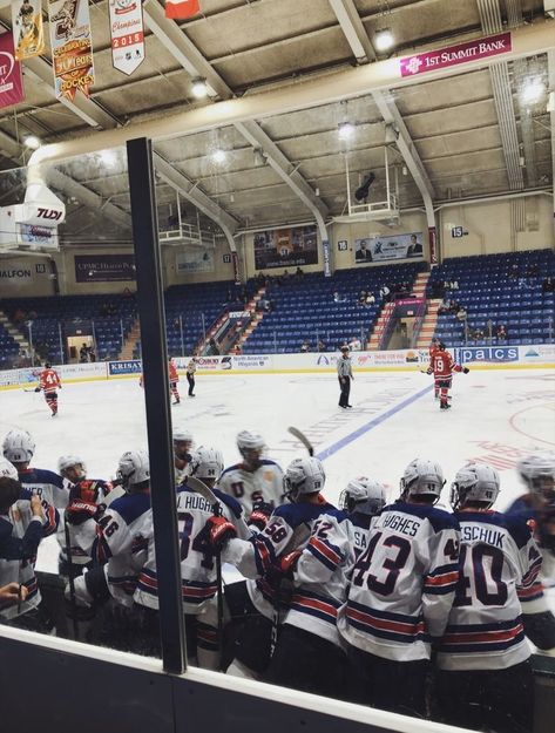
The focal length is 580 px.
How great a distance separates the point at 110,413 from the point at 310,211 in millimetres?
2143

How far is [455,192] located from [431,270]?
643 millimetres

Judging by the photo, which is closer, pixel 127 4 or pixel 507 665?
pixel 507 665

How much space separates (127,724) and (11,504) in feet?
3.19

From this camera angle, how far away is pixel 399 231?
11.5 ft

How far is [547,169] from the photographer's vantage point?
268 cm

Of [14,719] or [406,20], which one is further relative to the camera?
[406,20]

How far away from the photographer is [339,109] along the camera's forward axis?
8.80 feet

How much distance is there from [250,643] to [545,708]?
814mm

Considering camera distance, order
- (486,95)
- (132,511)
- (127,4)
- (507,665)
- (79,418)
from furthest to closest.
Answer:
(79,418), (486,95), (127,4), (132,511), (507,665)

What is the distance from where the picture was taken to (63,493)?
2.65 m

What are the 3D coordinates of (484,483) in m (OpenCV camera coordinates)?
(0.59, 0.33, 1.66)

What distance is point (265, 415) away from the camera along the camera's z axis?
7.52 metres

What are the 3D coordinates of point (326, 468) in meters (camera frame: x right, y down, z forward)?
(0.39, 0.82, 4.66)

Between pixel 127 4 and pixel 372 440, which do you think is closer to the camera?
pixel 127 4

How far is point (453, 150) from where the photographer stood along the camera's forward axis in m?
4.39

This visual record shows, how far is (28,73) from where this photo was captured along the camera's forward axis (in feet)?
13.1

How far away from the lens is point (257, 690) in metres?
1.27

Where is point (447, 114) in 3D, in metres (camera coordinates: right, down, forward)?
(1.45, -2.15, 4.96)

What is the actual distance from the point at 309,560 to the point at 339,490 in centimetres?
256

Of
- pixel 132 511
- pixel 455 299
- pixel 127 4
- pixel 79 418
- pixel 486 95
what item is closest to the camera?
pixel 132 511

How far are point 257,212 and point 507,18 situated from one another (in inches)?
68.4

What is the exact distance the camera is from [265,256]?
4.14m
